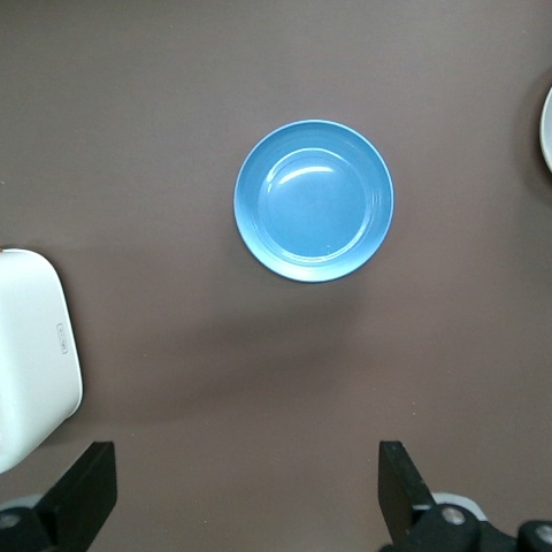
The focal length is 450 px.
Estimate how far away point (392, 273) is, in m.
0.597
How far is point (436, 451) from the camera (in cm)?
63.9
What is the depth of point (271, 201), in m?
0.571
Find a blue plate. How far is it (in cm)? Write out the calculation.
Location: (313, 204)
Opposite edges: (313, 121), (313, 281)
Apparent span = 281 - 121 = 160 px
Real span ≈ 19.8 cm
Distance from the camera = focal length × real span / apparent span = 450 × 19.8 / 160 = 55.7 cm
